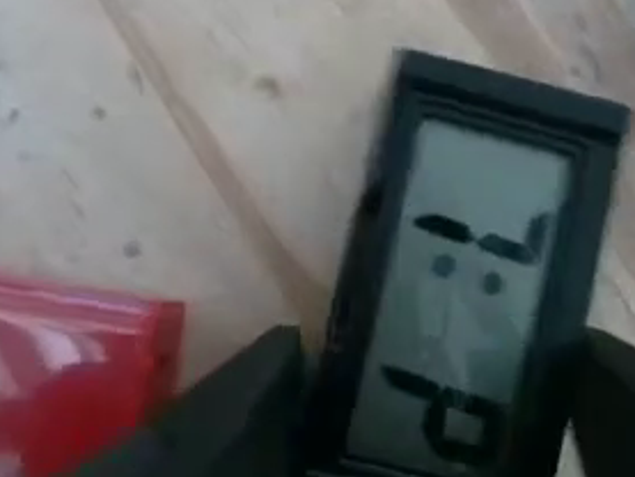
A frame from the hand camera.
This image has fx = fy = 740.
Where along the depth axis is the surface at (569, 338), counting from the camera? 97 mm.
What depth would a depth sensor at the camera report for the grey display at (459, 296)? 98 mm.
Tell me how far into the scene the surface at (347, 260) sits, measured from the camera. 99 mm.
